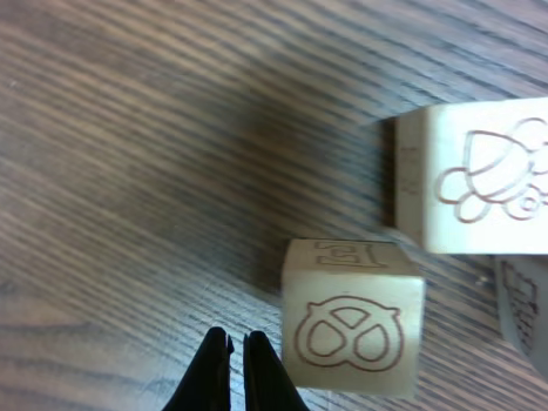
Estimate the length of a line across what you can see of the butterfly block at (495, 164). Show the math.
Real span ~ 2.9 cm
Opposite edges: (495, 101), (495, 253)
Apparent span = 253 - 101 = 152 px
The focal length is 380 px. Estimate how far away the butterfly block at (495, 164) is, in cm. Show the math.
Depth = focal length * real span / apparent span = 380 * 2.9 / 152 = 7.2 cm
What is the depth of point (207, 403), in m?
0.061
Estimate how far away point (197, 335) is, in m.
0.124
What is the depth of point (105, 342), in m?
0.131
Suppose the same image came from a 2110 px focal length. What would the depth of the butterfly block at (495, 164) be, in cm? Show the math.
Depth = focal length * real span / apparent span = 2110 * 2.9 / 152 = 40.3 cm
